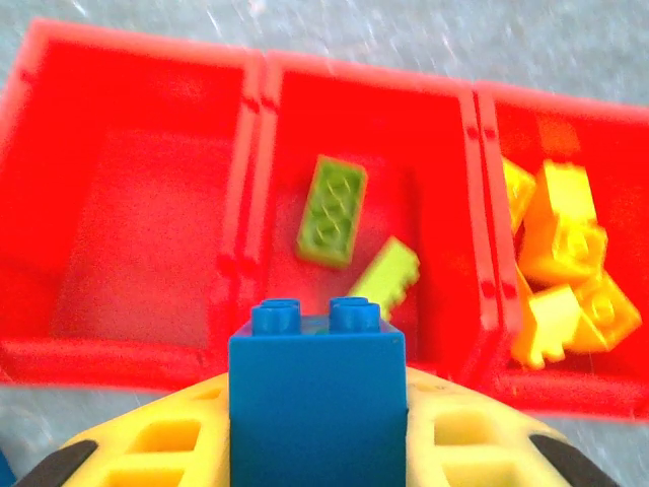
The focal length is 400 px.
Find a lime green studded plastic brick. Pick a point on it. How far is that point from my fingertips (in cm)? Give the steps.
Where the fingertips would meet: pixel (324, 392), depth ≈ 9.4 cm
Lime green studded plastic brick: pixel (335, 202), depth ≈ 25.1 cm
Ahead = object depth - fingertip depth = 25.1 - 9.4 = 15.7 cm
Right of the fingertips ≈ 0.9 cm
Down from the fingertips ≈ -6.1 cm
Total distance = √(ahead² + right² + down²) = √(15.7² + 0.9² + (-6.1)²) = 16.9 cm
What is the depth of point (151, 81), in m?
0.229
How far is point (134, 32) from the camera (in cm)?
30.9
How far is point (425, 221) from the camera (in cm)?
25.8
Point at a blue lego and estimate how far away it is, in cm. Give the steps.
Position in the image: (318, 405)
Opposite edges: (229, 392), (406, 392)
Size in the image = 406 - 229 = 177 px
Actual size ≈ 3.1 cm
Depth = focal length × actual size / size in the image = 400 × 3.1 / 177 = 7.0 cm
